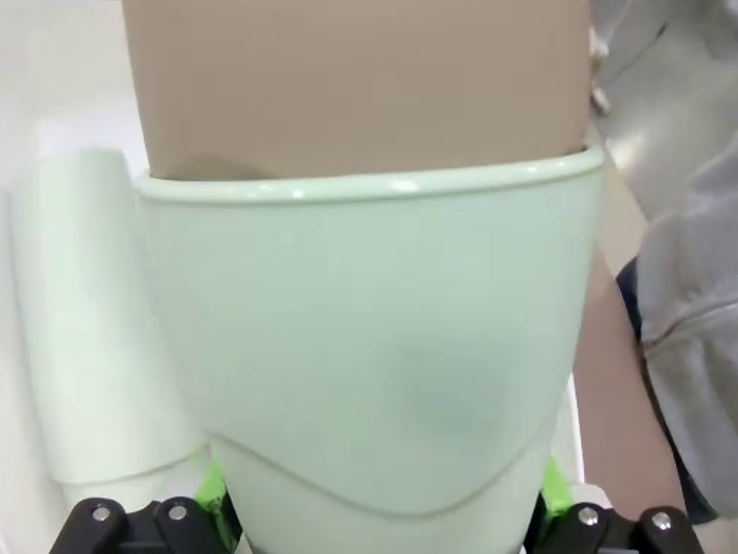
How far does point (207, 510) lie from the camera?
9.4 centimetres

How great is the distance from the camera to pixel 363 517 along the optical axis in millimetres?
74

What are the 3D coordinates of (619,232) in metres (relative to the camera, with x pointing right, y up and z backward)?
(0.918, 0.161, -1.750)

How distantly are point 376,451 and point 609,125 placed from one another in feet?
7.746

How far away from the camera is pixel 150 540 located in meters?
0.086

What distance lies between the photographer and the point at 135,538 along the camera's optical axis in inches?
3.36

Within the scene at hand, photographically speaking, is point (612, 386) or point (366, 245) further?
point (612, 386)

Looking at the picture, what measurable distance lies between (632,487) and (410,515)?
42.8cm

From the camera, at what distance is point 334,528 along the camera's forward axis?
0.076m

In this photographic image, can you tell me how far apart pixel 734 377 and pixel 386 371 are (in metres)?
0.423

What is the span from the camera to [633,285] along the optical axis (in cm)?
51.6

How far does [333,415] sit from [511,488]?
3.7 cm

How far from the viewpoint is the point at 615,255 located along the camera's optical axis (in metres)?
1.687

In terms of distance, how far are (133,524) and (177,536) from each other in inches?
0.48

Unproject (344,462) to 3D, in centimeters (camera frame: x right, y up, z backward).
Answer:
(-0.3, -2.5, -6.8)

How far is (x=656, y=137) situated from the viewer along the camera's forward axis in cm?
208.5

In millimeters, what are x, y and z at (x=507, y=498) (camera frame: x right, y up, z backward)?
(24, -38, -81)

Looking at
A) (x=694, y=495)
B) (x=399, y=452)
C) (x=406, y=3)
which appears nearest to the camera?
(x=406, y=3)

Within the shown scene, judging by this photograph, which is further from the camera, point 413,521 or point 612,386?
point 612,386

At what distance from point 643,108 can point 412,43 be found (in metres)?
2.625

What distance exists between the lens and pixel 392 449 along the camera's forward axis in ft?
0.219

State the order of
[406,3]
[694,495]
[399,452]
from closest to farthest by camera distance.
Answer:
[406,3]
[399,452]
[694,495]

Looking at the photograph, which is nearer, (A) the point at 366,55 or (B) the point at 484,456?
(A) the point at 366,55
